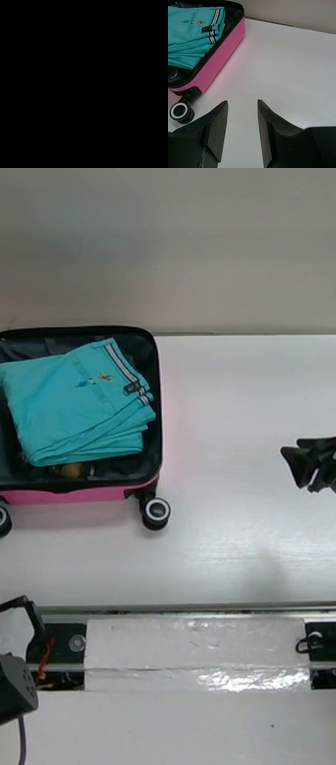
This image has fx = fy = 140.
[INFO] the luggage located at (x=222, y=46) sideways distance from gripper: Left by 2.8 in.
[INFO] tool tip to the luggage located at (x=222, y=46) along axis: 11.7 in.
